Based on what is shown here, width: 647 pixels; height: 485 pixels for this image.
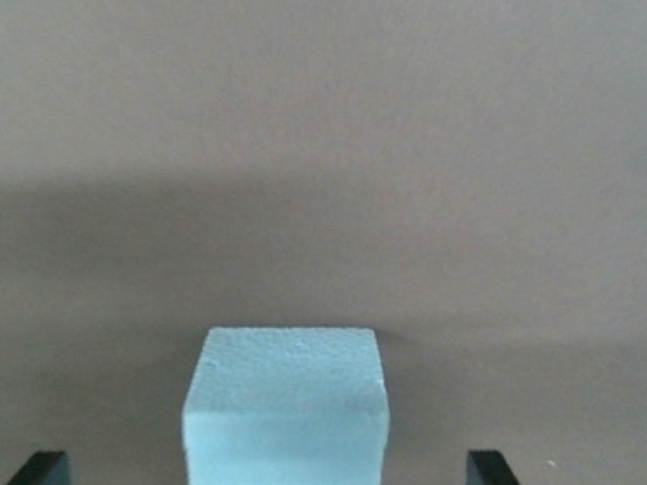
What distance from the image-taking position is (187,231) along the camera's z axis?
230 millimetres

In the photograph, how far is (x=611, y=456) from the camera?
25.7 cm

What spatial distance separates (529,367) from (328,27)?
0.454ft

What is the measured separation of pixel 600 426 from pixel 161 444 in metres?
0.164

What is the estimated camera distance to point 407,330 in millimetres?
241

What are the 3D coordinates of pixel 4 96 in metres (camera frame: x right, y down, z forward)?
(-0.105, -0.048, 0.216)

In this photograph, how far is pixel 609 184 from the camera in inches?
9.01

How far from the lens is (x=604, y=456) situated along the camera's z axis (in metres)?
0.256

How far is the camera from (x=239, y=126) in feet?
0.724

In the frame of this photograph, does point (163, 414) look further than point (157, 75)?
Yes

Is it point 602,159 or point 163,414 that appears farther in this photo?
point 163,414

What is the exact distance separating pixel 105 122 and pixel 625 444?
22.0 centimetres

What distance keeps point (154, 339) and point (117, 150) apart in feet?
0.223

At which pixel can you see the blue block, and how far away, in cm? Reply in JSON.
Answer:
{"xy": [286, 457], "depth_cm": 18.1}

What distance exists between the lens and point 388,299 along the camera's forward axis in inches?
9.36

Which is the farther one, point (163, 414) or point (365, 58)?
point (163, 414)

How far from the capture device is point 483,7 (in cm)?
21.3

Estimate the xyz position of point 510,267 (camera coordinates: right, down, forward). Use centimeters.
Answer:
(6.4, 0.9, 23.6)
